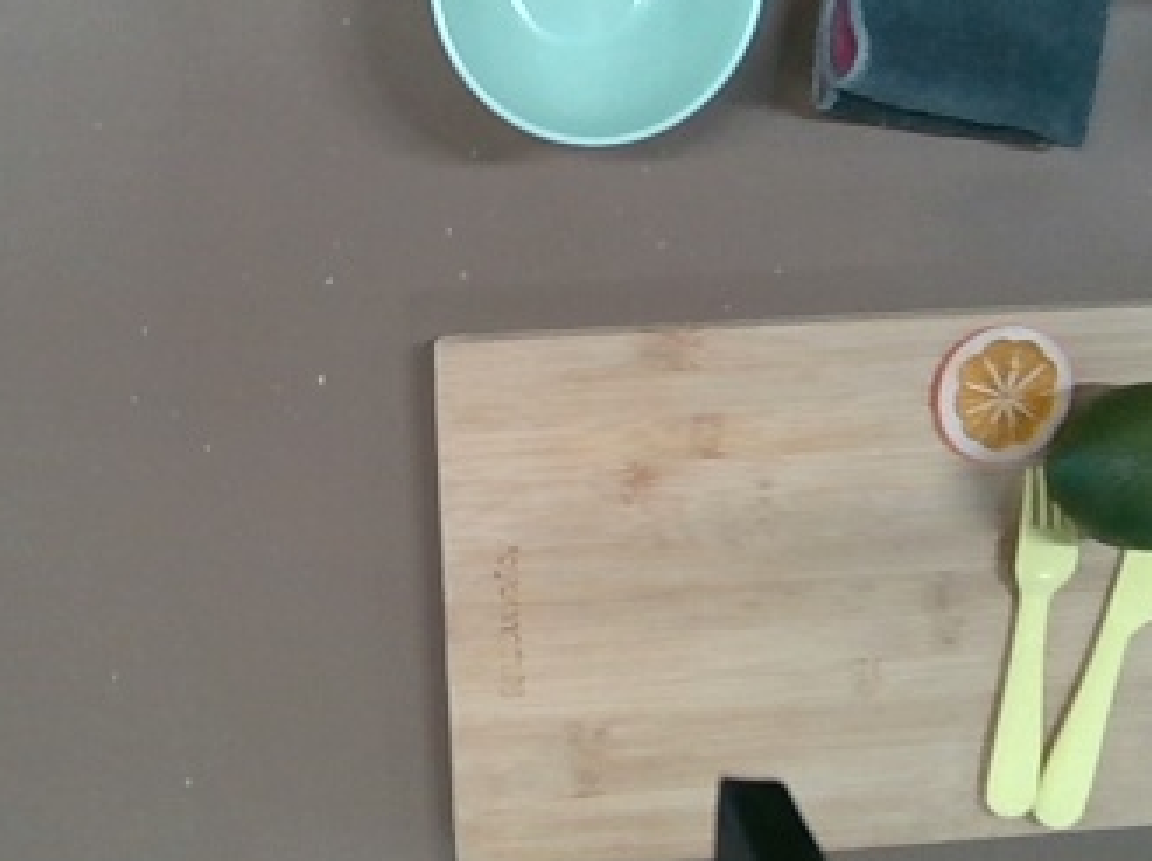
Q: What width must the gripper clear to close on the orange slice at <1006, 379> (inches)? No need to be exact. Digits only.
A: 2
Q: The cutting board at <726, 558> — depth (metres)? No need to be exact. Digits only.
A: 0.56
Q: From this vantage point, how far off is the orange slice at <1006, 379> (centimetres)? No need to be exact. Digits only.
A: 55
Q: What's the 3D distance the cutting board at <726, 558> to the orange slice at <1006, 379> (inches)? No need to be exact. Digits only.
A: 5
